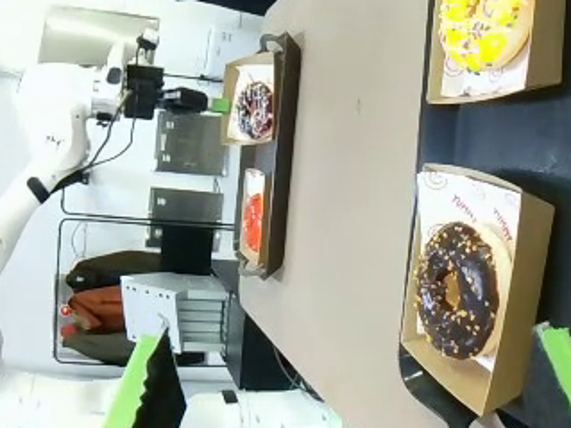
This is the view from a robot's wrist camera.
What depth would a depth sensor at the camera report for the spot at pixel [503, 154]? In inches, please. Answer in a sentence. It's 16.8 inches away.
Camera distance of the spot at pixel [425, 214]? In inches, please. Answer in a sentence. The camera is 18.5 inches from the spot at pixel [425, 214].
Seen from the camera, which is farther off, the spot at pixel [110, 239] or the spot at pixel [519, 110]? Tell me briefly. Probably the spot at pixel [110, 239].
